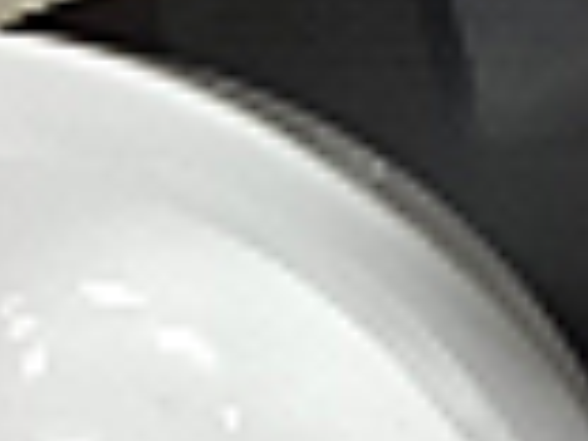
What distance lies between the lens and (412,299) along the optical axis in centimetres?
15.4

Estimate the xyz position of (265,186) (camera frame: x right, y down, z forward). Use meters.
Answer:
(-0.004, -0.005, 0.157)

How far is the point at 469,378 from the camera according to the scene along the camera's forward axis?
154 mm

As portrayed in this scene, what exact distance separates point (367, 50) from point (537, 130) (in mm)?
85

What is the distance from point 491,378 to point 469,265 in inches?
0.74

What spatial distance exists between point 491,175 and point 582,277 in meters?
0.057

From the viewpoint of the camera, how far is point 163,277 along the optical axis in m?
0.176

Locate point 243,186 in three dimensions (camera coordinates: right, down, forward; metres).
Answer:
(-0.007, -0.005, 0.158)

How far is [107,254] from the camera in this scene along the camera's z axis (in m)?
0.177

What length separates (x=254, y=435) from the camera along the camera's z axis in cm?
17.4

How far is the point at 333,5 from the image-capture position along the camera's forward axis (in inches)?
18.11

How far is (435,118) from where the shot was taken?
1.427ft

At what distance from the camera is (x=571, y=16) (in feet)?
1.356

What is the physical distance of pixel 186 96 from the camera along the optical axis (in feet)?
0.518

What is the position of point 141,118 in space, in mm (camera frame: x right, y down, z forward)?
(-22, -15, 159)
